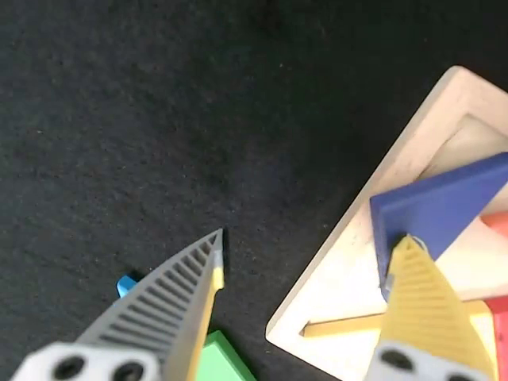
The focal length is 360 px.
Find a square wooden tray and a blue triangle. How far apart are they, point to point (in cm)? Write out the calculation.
Square wooden tray: at (357, 279), depth ≈ 13.0 cm
Blue triangle: at (445, 210), depth ≈ 11.1 cm
Difference in the image plane ≈ 3.3 cm
Depth difference = 13.0 - 11.1 = 1.9 cm
Straight-line distance = sqrt(difference in the image plane^2 + depth difference^2) = sqrt(3.3^2 + 1.9^2) = 3.8 cm
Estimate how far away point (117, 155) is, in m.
0.127
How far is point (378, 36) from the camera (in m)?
0.103
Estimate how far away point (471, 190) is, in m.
0.107
